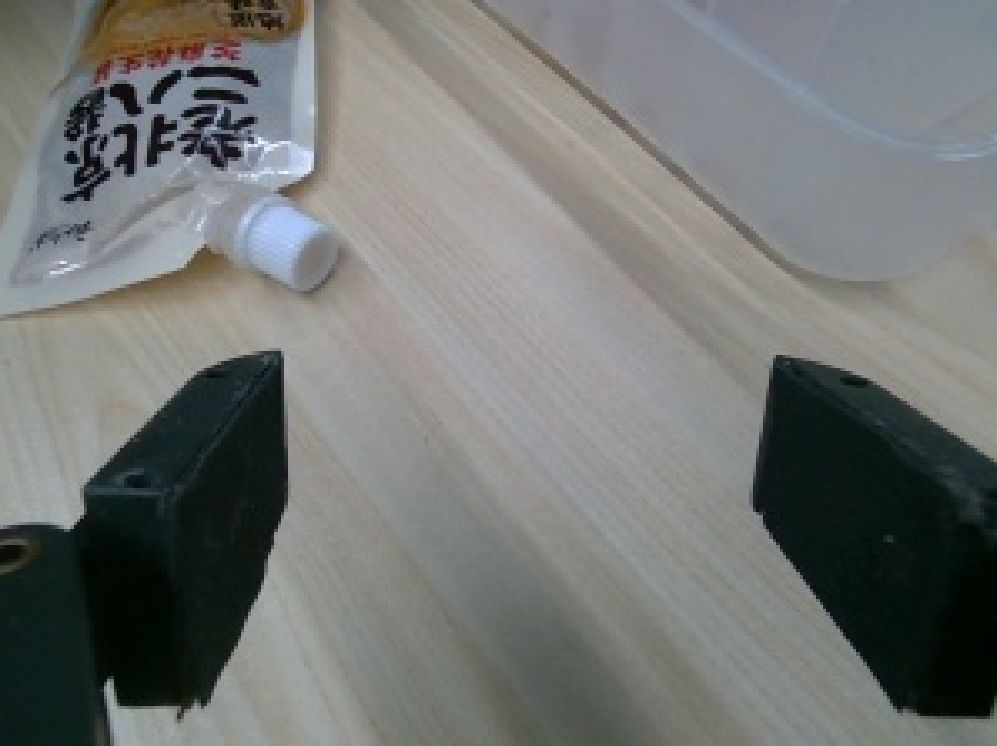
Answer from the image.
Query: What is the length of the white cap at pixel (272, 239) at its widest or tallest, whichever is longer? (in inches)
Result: 1.0 inches.
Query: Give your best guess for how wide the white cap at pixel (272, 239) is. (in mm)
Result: 17 millimetres.
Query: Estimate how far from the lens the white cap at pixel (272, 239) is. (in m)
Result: 0.175 metres.
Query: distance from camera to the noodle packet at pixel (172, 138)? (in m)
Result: 0.200 metres.
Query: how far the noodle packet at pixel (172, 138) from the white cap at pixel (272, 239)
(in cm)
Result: 5.2 centimetres.
